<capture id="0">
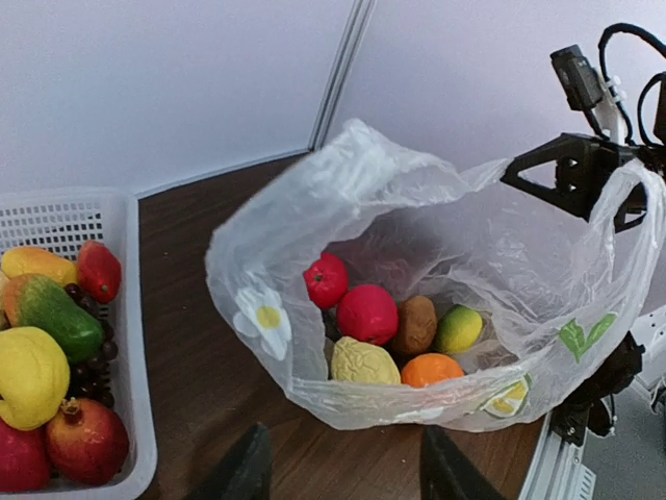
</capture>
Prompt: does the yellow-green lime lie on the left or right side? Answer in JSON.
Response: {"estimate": "right"}

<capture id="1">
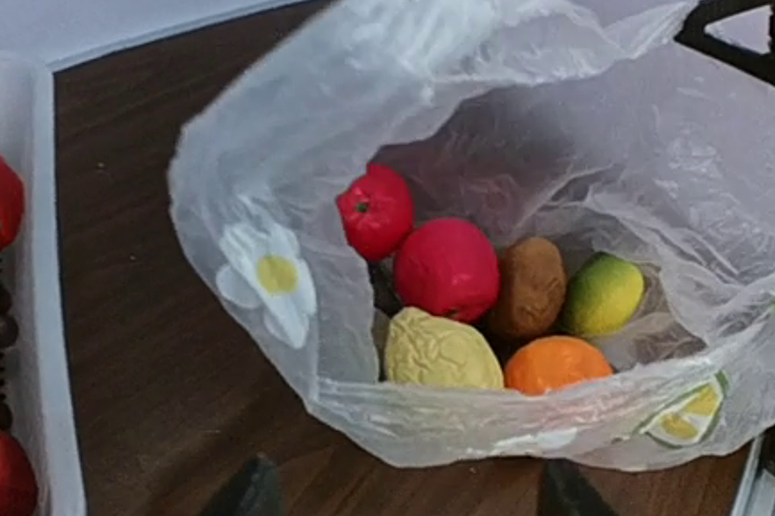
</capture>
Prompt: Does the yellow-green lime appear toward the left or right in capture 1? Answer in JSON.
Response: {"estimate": "right"}

